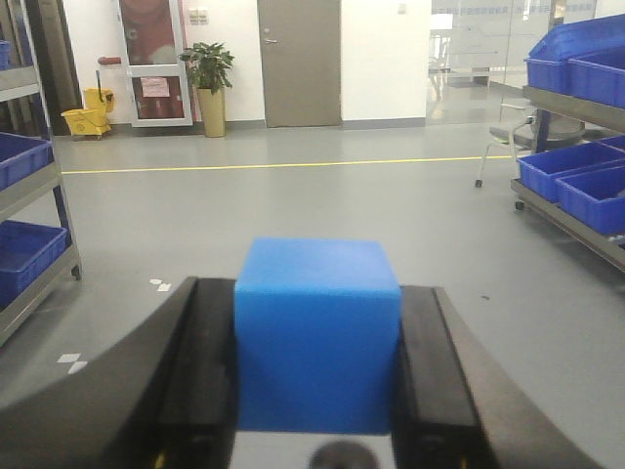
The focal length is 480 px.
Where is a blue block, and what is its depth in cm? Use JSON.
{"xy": [317, 302], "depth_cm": 9.2}
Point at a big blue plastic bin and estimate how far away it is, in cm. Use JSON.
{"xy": [600, 212], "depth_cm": 198.1}
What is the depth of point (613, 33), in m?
2.205
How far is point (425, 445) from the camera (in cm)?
7.3
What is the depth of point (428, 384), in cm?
8.1
